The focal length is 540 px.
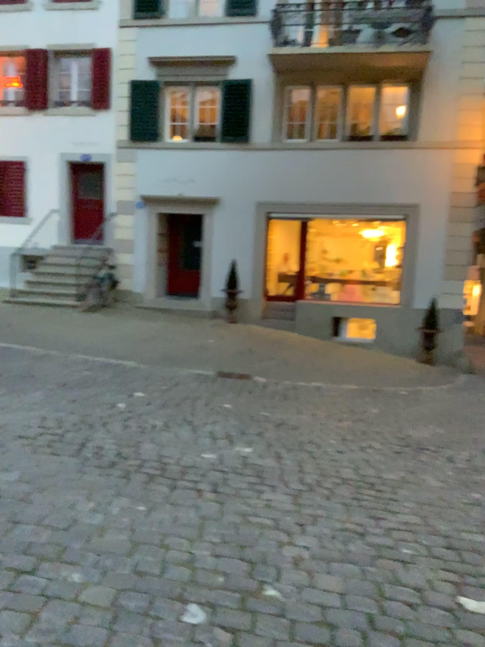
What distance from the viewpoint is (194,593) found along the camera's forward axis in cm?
218

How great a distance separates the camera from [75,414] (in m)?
4.48

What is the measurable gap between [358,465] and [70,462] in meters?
2.08

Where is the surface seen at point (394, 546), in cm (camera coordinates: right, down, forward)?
(79, 119, 281)

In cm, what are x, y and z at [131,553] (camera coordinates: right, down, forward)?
(-49, 106, 241)

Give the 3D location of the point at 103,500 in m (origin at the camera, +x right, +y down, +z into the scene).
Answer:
(-0.75, 0.99, 2.91)

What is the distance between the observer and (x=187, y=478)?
3.40 metres

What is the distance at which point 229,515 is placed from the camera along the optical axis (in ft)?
9.57

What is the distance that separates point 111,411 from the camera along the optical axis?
15.4 feet

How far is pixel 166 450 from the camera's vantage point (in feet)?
12.8

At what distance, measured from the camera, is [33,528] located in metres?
2.54

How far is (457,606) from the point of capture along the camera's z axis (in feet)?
7.64

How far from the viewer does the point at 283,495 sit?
330cm

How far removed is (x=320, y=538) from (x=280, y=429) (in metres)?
2.00

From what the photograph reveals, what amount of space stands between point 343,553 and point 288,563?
330 mm
